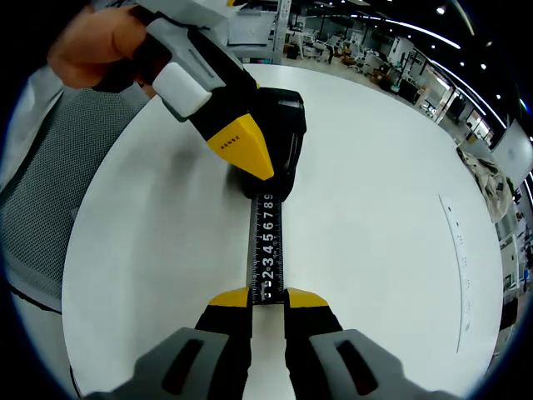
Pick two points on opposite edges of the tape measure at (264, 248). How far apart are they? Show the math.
Real span ≈ 2.3 cm
Opposite edges: (251, 249), (281, 248)
Span in pixels = sqrt((281 - 251)^2 + (249 - 248)^2) = 30 px
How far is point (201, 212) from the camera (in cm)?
15.4
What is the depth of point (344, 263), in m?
0.143
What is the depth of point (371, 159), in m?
0.219
